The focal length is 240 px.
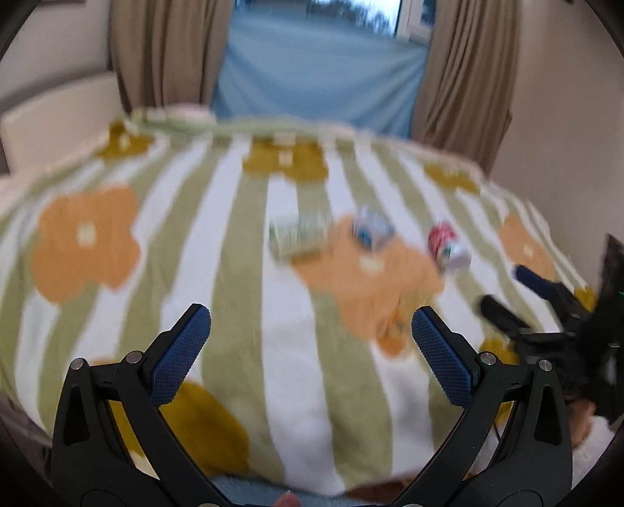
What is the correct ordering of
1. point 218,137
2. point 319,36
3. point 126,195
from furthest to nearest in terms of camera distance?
point 319,36, point 218,137, point 126,195

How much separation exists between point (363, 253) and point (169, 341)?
0.389 metres

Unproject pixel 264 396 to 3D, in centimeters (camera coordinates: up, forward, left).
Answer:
(-16.7, 21.5, 5.1)

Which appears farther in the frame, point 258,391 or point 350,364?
point 350,364

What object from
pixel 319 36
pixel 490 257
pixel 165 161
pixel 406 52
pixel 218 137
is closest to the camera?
pixel 490 257

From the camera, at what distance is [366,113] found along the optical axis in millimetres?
1151

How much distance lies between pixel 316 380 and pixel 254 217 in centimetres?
32.0

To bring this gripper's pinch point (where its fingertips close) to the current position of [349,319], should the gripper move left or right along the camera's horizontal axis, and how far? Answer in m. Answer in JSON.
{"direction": "right", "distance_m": 0.052}

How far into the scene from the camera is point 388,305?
13.55 inches

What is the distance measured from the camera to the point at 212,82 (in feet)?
2.778

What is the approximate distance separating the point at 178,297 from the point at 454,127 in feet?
4.690

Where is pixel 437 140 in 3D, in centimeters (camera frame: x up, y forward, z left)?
(55.3, 111.1, -69.2)

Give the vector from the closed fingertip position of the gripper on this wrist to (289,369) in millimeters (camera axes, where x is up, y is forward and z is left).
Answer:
(-112, 117, 26)

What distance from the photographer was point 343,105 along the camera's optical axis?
1109mm

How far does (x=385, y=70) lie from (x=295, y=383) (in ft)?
4.467

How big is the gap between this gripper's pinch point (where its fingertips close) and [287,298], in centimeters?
20.5

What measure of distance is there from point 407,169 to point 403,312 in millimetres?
518

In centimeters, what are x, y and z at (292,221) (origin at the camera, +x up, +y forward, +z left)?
(3.1, 37.8, 3.0)

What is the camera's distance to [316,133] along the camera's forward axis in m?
0.748

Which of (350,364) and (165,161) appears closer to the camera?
(350,364)

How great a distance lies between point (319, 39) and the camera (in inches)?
33.57

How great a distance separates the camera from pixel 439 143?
3.698ft

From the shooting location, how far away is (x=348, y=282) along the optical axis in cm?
37.0

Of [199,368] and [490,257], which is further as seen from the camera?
[490,257]

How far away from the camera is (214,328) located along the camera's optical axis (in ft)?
0.883

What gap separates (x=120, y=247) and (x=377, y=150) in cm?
78.6

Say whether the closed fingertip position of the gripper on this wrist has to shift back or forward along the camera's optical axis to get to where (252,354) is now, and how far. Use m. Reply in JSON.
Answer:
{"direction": "forward", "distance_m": 0.120}
